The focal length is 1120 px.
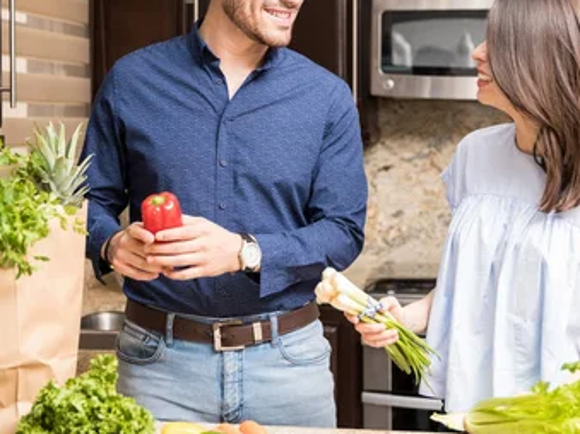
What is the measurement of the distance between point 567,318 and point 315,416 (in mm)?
646

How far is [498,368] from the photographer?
189 centimetres

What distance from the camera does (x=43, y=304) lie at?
1550mm

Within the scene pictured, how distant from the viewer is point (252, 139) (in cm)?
227

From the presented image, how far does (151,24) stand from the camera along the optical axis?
388 cm

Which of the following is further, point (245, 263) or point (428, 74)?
point (428, 74)

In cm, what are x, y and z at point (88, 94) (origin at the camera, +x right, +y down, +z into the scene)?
(-71, -43, 395)

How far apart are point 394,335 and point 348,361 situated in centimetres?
184

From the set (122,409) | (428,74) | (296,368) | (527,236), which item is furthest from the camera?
(428,74)

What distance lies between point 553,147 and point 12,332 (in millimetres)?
898

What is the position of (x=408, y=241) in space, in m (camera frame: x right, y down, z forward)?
(0.45, 0.09, 4.27)

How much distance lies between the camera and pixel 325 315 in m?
3.60

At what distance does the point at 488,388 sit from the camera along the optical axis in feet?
6.34

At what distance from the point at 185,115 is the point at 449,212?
213 cm

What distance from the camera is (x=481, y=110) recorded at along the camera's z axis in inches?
164

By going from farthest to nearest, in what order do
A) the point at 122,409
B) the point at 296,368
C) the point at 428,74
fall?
the point at 428,74, the point at 296,368, the point at 122,409

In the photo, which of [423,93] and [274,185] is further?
[423,93]

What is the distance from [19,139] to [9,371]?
75.6 inches

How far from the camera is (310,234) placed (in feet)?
7.25

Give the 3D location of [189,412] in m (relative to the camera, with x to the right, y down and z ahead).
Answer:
(-0.20, 0.38, 2.21)

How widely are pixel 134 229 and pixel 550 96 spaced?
0.70 metres

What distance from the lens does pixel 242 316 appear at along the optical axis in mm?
2211
